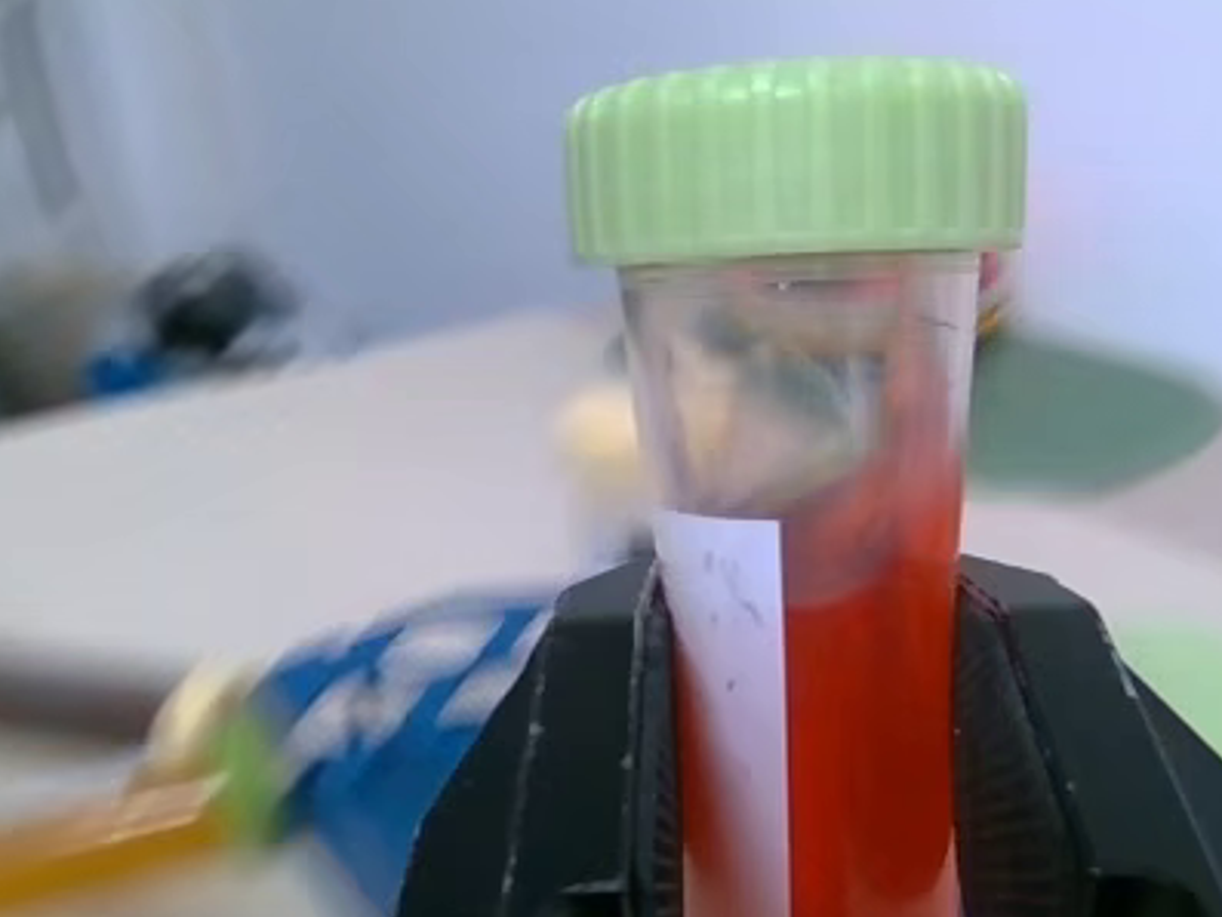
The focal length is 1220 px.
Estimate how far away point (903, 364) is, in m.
0.083
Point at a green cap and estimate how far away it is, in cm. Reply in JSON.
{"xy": [814, 152], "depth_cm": 7.4}
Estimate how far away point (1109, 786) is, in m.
0.070
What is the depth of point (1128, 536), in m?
0.479
